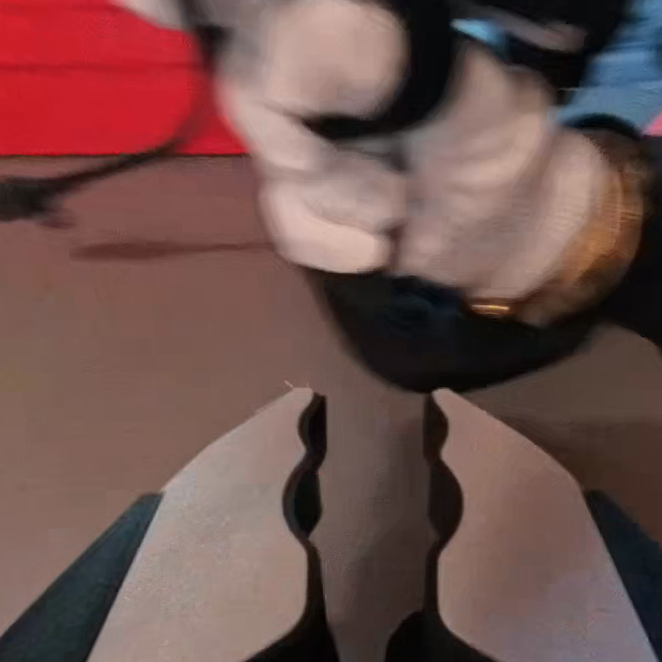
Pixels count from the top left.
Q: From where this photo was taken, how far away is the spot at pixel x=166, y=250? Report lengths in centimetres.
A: 30.6 cm
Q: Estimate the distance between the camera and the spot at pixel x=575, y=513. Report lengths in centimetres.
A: 8.2 cm
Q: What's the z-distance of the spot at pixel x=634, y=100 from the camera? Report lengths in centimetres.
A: 192.1 cm
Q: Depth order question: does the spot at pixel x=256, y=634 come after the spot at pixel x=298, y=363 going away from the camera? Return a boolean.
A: false
